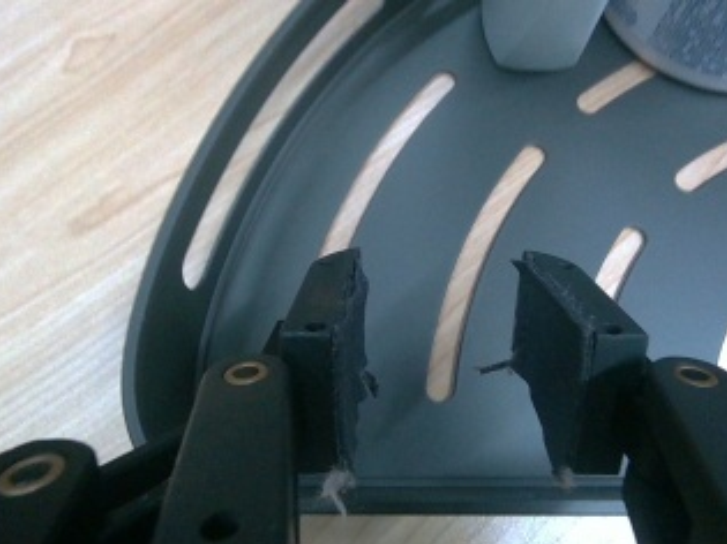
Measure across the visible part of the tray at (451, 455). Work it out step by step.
Physical span ≈ 13.8 cm
Edges: (503, 72), (503, 510)
Span in the image = 510 - 72 = 438 px
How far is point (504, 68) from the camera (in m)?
0.17
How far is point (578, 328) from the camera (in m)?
0.07
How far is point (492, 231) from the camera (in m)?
0.16
